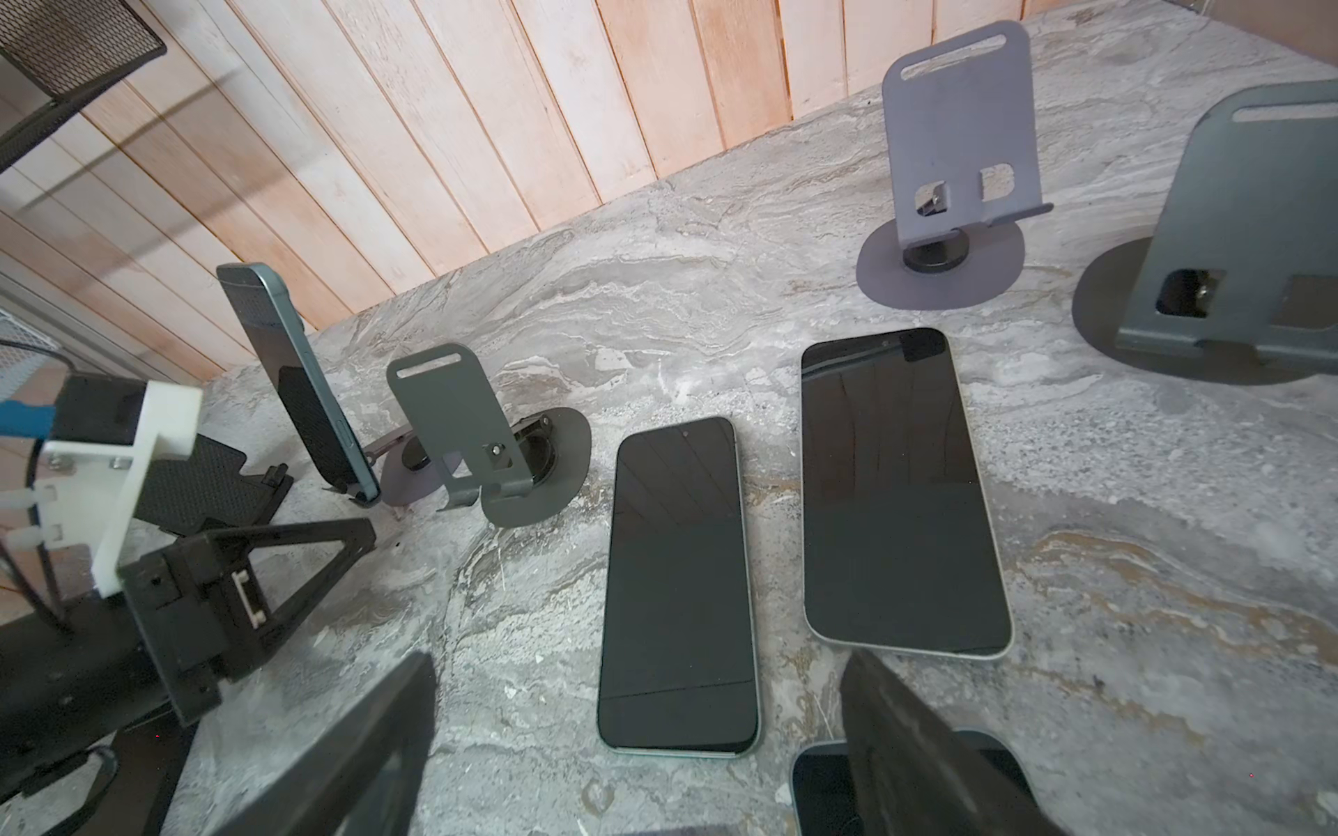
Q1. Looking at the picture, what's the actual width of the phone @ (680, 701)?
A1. 70 millimeters

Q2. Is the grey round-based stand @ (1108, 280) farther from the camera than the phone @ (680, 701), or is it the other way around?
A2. the grey round-based stand

